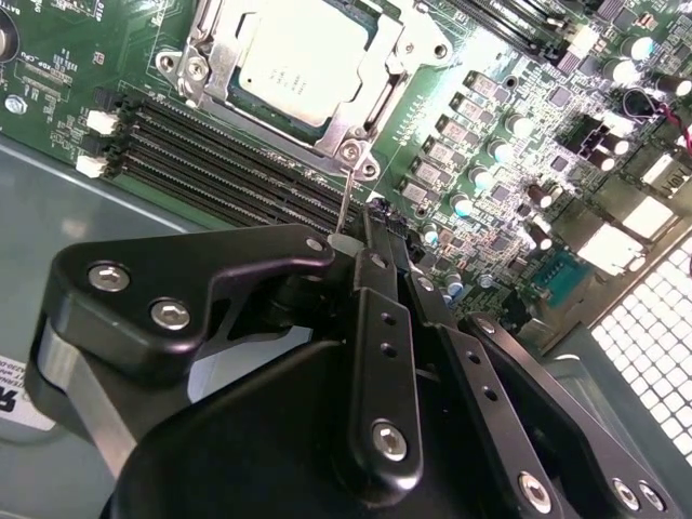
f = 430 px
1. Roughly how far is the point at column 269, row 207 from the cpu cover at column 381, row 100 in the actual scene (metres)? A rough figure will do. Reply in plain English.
About 0.07 m.
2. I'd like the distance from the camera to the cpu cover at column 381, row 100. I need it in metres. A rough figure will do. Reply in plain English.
Roughly 0.17 m from the viewpoint.
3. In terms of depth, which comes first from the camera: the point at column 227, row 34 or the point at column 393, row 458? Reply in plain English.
The point at column 393, row 458, by the look of it.
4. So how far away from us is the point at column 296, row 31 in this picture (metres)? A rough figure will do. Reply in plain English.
Somewhere near 0.16 m.
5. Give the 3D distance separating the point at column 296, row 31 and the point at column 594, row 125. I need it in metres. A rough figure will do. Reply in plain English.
Looks like 0.12 m.
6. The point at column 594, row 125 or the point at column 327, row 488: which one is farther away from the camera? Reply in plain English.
the point at column 594, row 125
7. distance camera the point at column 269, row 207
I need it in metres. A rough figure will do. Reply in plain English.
I'd estimate 0.20 m.
